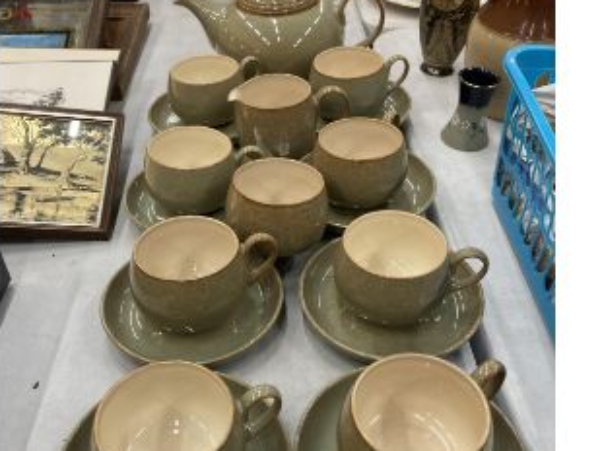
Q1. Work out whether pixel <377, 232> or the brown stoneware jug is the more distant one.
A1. the brown stoneware jug

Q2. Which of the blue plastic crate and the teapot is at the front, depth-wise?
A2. the blue plastic crate

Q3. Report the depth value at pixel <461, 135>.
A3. 1071 mm

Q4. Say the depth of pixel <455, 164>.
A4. 1058 mm

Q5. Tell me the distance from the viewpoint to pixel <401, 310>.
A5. 829 mm

